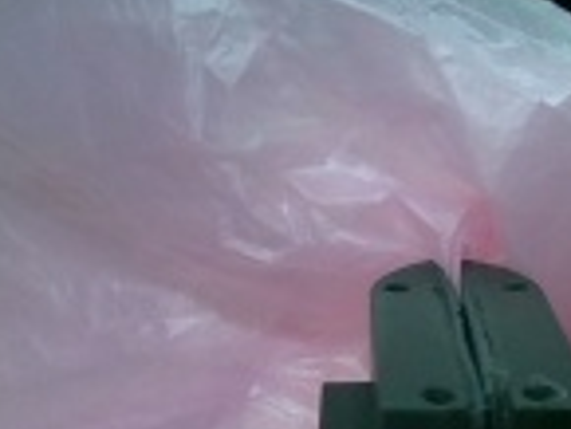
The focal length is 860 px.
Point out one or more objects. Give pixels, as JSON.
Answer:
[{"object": "pink film", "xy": [139, 194]}]

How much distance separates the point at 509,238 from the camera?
5.01 inches

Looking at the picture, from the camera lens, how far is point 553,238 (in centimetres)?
12.6

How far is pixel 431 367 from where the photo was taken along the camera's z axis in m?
0.082

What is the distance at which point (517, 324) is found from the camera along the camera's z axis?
89 millimetres
